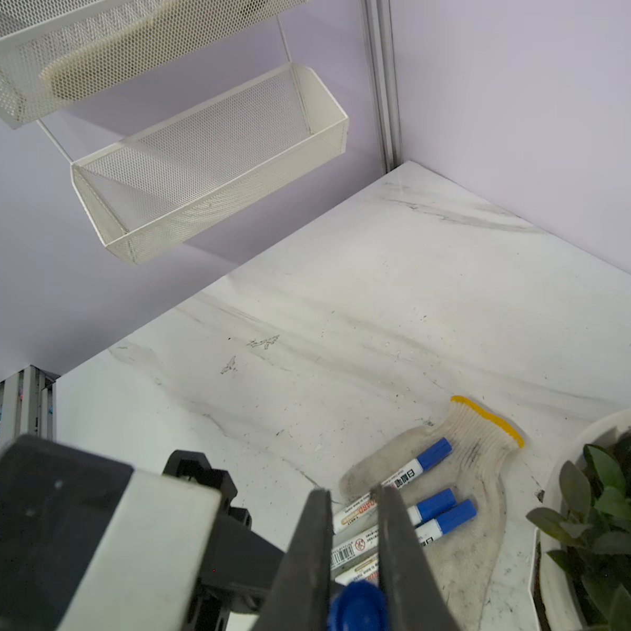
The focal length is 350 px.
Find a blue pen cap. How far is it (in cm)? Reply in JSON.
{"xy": [462, 514], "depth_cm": 30.7}
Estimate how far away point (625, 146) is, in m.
0.368
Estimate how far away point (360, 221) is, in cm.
61.3
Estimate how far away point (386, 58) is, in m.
0.591
